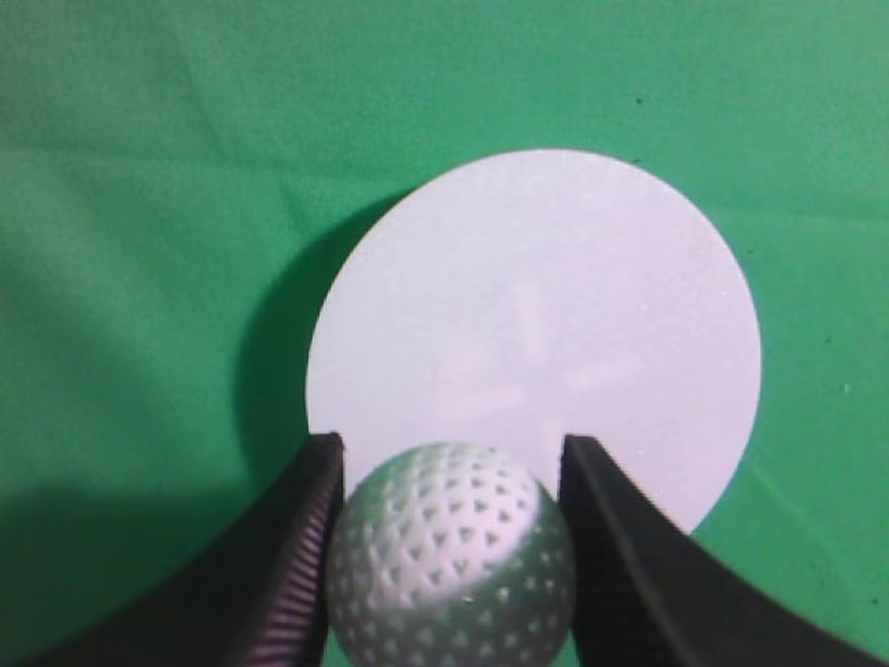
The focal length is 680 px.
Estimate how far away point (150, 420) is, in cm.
18.4
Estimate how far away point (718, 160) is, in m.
0.18
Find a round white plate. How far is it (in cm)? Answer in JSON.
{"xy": [556, 307], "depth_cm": 17.7}
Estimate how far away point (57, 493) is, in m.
0.19
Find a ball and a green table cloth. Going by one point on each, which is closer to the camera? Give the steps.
Ball: pixel (452, 557), depth ≈ 9.0 cm
Green table cloth: pixel (140, 209), depth ≈ 18.0 cm
Depths: 9.0 < 18.0
Answer: ball
